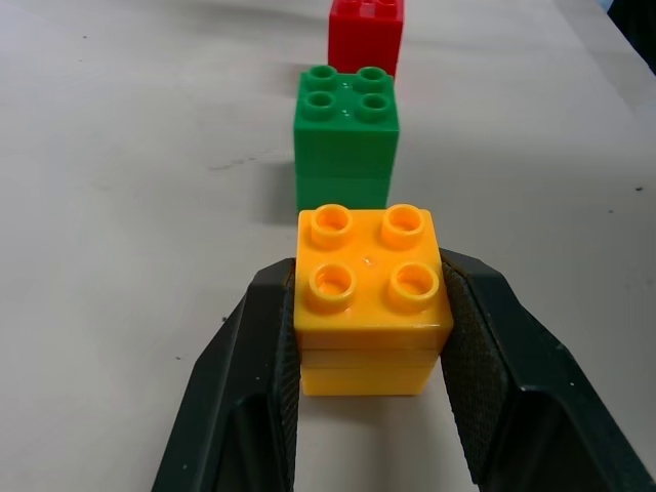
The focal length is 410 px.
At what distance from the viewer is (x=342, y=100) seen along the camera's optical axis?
0.419ft

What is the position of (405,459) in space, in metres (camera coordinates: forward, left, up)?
(0.094, -0.018, -0.050)

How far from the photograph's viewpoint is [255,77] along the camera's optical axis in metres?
0.209

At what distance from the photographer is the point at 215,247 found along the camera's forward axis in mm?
139

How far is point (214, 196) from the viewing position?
0.511 feet

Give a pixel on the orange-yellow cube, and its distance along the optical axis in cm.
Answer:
(369, 298), 8.3 cm

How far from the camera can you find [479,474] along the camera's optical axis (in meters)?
0.069

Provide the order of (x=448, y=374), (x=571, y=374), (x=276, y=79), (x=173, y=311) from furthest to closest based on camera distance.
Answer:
(x=276, y=79) → (x=173, y=311) → (x=448, y=374) → (x=571, y=374)

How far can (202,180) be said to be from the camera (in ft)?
0.529

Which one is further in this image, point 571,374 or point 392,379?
point 392,379

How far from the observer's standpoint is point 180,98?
198 mm

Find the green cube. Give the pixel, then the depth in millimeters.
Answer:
[346, 122], 119 millimeters

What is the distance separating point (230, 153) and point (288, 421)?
5.09 inches

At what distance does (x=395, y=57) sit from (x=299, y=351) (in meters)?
0.141

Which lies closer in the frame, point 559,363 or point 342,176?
point 559,363

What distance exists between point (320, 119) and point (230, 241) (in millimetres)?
53

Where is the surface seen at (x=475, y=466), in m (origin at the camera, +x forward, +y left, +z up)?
(0.072, -0.026, -0.040)

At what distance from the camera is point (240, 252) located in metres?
0.138

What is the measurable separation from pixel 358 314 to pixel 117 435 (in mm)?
70
